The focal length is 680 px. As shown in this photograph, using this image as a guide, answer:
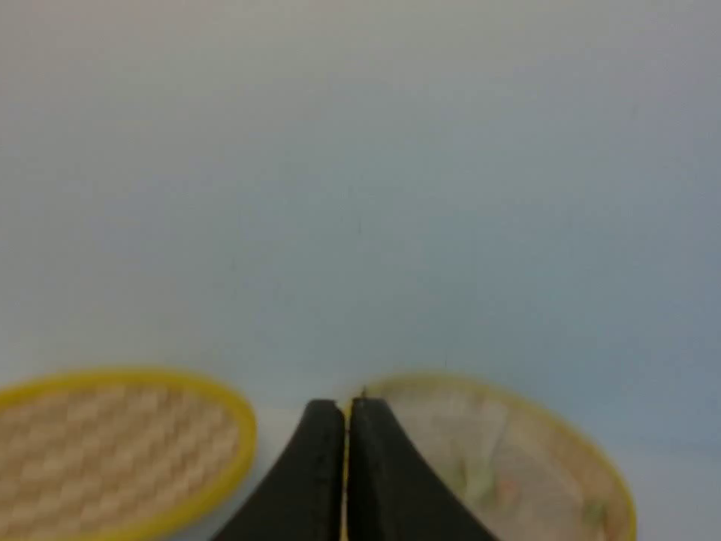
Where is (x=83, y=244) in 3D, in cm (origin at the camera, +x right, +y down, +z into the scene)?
(-23.6, -2.2, 57.2)

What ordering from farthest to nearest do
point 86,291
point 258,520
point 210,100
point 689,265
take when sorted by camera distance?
1. point 689,265
2. point 86,291
3. point 210,100
4. point 258,520

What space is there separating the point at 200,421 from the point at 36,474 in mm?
133

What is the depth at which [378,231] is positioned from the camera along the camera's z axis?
600 mm

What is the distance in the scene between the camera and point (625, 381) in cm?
70.4

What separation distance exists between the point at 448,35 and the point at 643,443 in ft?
1.50

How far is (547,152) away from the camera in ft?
1.93

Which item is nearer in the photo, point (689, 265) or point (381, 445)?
point (381, 445)

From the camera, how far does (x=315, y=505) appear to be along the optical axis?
8.0 cm

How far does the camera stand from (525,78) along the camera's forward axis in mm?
560

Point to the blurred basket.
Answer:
(604, 462)

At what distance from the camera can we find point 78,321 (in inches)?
23.72

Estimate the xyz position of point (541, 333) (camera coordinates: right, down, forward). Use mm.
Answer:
(177, 61, 669)

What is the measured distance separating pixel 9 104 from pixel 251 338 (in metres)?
0.28

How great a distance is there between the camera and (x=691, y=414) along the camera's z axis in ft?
2.41

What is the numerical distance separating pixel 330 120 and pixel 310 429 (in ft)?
1.55

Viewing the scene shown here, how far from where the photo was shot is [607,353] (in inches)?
27.06

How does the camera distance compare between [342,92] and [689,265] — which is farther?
[689,265]
